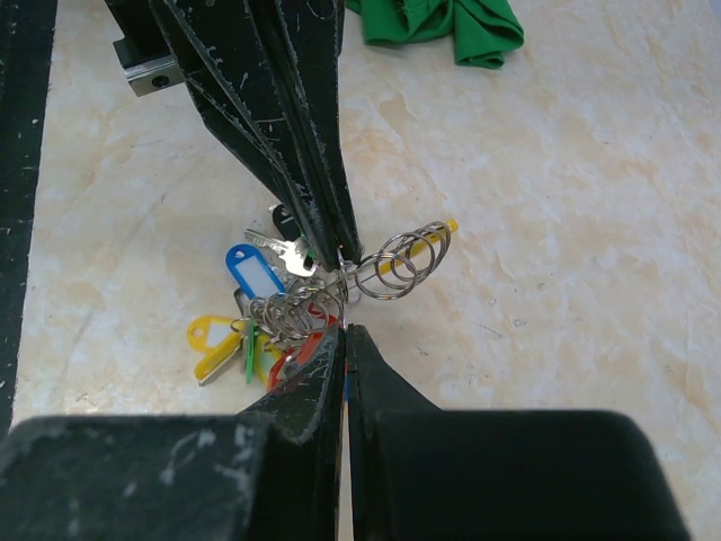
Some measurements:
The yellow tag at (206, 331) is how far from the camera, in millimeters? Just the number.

260

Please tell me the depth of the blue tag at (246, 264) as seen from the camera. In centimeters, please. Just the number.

27.6

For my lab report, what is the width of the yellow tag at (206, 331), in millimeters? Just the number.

24

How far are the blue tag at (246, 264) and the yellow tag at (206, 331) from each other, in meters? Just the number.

0.047

